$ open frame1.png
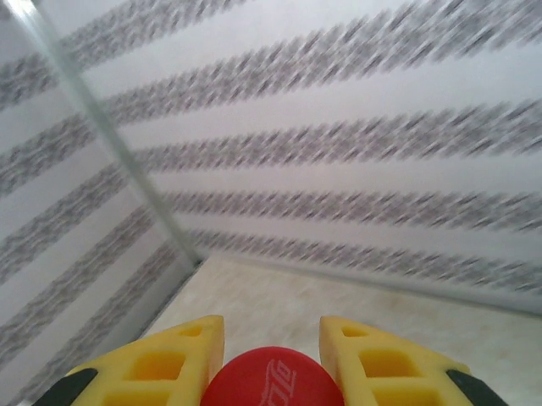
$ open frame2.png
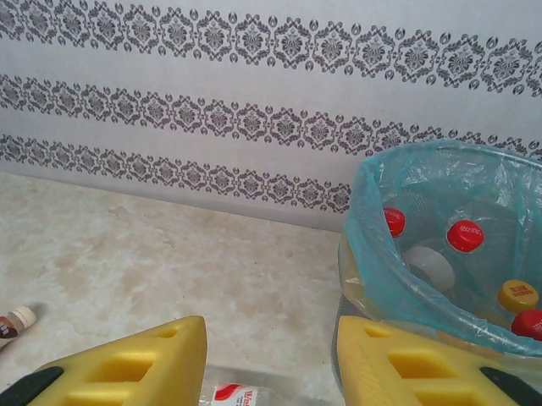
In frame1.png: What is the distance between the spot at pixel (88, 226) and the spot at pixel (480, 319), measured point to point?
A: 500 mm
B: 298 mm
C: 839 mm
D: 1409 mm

C

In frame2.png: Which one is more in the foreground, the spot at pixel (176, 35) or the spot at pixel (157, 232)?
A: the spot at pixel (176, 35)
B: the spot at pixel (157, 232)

A

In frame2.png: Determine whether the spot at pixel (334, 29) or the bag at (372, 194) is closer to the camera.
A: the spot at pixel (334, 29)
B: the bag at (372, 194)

B

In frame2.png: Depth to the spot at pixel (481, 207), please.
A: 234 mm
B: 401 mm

B

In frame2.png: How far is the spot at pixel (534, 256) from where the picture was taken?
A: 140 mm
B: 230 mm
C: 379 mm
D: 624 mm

C

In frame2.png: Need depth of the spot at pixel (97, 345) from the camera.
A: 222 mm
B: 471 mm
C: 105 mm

B

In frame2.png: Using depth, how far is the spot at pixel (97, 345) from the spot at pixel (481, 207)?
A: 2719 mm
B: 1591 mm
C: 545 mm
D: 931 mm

C

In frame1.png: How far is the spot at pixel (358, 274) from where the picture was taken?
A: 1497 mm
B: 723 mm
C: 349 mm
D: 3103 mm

B

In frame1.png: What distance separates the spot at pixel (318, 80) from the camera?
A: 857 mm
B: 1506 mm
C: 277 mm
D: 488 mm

D

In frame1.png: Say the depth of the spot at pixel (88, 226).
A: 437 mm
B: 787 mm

B

